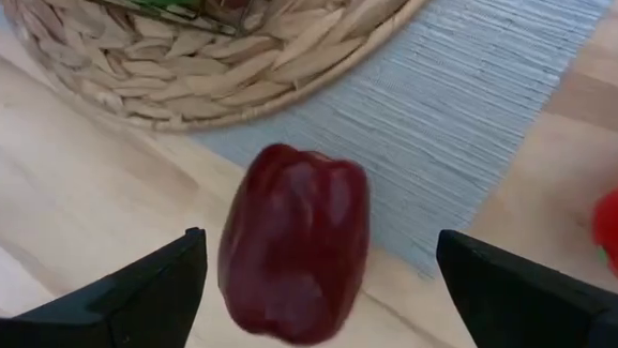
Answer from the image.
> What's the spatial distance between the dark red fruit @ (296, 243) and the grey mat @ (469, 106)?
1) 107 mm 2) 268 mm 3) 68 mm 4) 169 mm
1
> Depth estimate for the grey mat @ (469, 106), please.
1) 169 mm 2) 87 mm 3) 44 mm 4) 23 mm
1
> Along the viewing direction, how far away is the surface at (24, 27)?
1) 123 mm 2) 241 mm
2
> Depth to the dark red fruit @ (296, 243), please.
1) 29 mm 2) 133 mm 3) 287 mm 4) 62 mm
2
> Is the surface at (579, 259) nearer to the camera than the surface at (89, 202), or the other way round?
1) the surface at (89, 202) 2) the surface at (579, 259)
2
